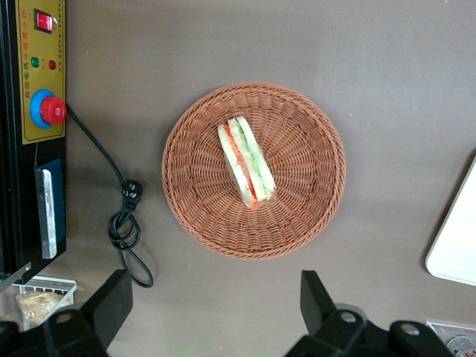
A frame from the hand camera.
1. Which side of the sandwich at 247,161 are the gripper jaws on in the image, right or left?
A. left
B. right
A
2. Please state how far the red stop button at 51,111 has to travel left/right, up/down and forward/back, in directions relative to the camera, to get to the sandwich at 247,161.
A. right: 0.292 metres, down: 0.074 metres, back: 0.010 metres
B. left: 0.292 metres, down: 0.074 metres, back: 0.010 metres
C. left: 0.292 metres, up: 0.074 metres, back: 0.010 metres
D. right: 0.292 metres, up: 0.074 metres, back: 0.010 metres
A
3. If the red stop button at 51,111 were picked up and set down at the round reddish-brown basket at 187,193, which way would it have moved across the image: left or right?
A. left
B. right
B
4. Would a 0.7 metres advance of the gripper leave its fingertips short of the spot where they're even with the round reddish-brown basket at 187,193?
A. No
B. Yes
A
